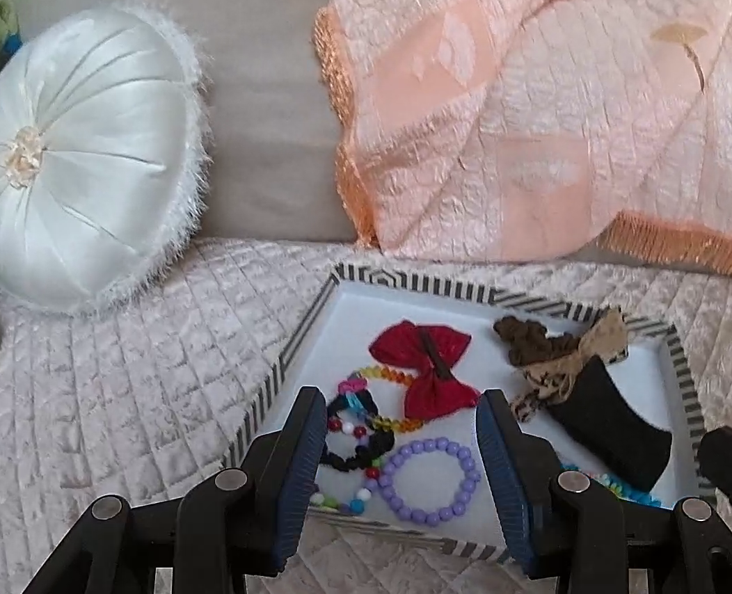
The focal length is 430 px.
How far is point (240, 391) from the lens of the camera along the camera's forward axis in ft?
1.141

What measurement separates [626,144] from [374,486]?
0.399m

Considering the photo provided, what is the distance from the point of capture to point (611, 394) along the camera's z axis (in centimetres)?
27.2

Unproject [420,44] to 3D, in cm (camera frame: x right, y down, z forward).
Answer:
(5.0, -25.2, 37.1)

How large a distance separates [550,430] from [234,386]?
26.0 cm

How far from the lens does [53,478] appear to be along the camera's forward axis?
26.2 cm

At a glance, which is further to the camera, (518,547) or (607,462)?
(607,462)

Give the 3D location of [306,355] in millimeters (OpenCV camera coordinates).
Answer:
(-51, 49, 360)

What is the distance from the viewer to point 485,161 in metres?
0.434

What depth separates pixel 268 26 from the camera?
0.419 m

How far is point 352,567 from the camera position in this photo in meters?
0.230

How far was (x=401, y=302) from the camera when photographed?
0.412 metres

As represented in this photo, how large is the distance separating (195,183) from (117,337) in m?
0.179

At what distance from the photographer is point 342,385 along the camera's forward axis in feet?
1.067

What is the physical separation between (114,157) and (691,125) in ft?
2.003

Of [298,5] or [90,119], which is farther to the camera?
[298,5]

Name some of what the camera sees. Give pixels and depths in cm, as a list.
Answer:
- leopard-print bow [572, 373]: 28.9 cm
- quilted cover [57, 436]: 29.7 cm
- black cone-shaped stand [610, 432]: 25.9 cm
- beige pillow [238, 53]: 43.2 cm
- round white satin cushion [85, 158]: 35.9 cm
- peach fringed blanket [579, 74]: 36.9 cm

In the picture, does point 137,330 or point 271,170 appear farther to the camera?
point 271,170
